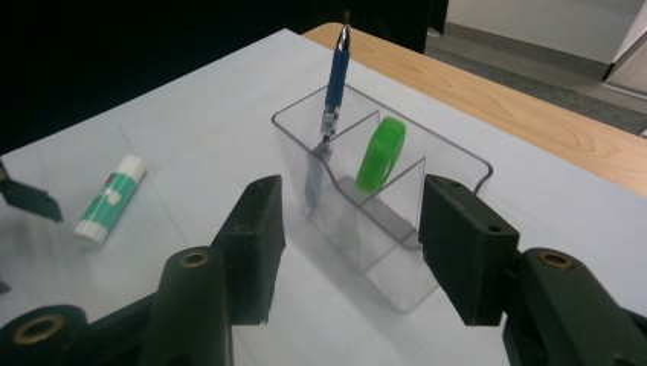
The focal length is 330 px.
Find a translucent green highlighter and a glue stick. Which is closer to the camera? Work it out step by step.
Translucent green highlighter: at (380, 156), depth ≈ 18.2 cm
Glue stick: at (104, 209), depth ≈ 30.0 cm
Compare the depths: 18.2 < 30.0
Closer: translucent green highlighter
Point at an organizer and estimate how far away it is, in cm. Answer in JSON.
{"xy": [366, 223], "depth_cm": 17.9}
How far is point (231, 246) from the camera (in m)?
0.072
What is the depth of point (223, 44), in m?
1.038
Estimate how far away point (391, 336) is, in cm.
21.4
